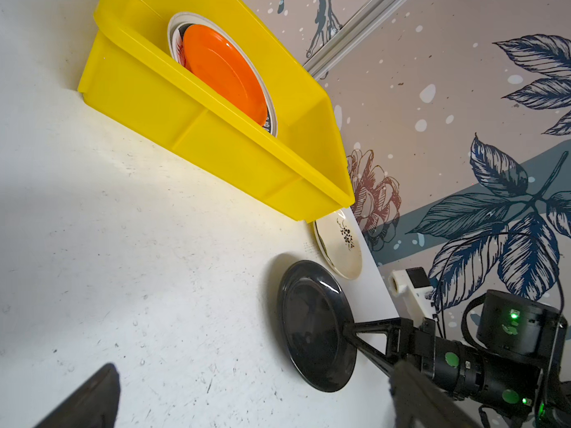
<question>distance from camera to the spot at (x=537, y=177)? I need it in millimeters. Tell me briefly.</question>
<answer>That's 550 millimetres.</answer>
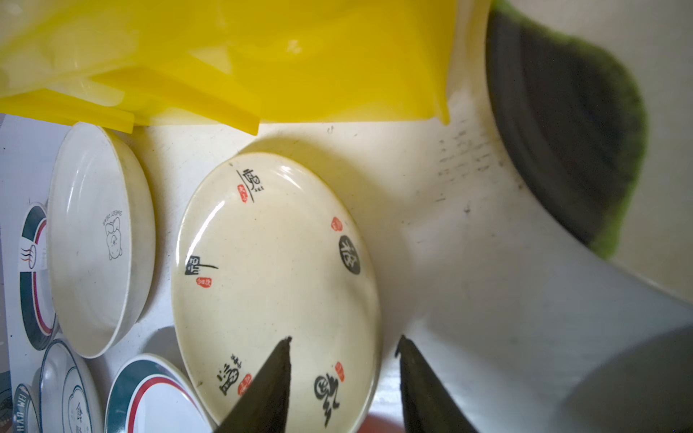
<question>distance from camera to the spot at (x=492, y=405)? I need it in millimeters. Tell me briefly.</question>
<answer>That's 94 millimetres.</answer>
